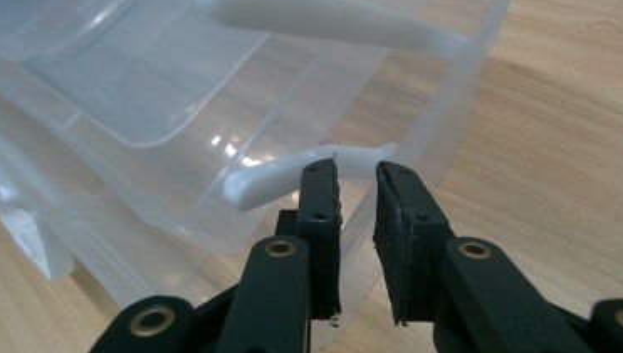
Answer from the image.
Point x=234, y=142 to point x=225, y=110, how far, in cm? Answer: 3.1 cm
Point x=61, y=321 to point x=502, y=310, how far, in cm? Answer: 26.6 cm
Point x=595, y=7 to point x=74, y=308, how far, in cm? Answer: 40.2 cm
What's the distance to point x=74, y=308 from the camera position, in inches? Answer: Estimated at 9.2 in.
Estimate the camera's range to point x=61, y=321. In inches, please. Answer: About 9.2 in from the camera.
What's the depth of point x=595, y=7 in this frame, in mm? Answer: Its depth is about 244 mm.
